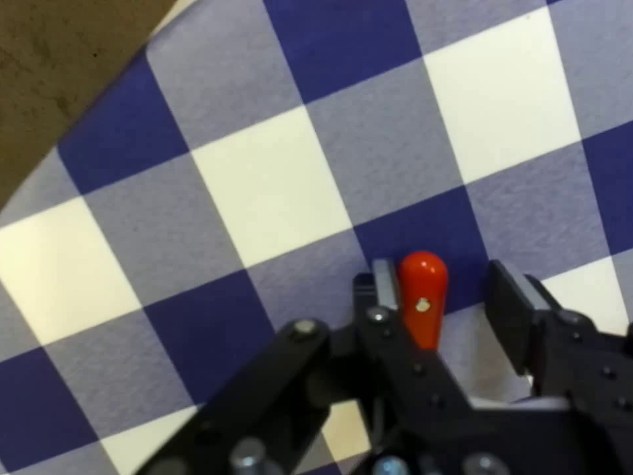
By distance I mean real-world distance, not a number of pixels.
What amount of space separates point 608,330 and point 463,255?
0.203 feet

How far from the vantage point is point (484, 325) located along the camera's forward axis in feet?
0.562

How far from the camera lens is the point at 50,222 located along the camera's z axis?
6.68 inches

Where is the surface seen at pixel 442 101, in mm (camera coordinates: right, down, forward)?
(40, -44, 152)

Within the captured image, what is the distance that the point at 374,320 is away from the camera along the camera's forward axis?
125 mm

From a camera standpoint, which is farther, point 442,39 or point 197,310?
point 197,310

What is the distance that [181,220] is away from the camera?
16.7cm

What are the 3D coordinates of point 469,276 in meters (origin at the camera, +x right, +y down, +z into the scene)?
(0.054, 0.014, 0.167)

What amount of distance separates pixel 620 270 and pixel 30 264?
0.673ft

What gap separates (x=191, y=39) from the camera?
152mm

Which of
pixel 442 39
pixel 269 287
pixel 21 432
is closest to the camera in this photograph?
pixel 442 39

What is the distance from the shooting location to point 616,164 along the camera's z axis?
0.154 meters

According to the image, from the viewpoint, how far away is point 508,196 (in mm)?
159

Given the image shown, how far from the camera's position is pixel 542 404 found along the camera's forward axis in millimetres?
97

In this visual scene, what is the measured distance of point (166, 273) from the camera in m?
0.172

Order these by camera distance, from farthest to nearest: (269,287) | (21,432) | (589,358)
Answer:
1. (21,432)
2. (269,287)
3. (589,358)

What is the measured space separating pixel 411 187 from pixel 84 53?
35.70 inches

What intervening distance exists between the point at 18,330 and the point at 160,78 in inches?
4.10

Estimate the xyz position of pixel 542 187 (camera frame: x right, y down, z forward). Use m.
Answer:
(0.076, -0.017, 0.157)

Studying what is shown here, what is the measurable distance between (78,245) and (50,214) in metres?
0.013

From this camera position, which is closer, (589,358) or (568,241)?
(589,358)

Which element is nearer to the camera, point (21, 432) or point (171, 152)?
point (171, 152)

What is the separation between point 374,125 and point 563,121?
0.061m
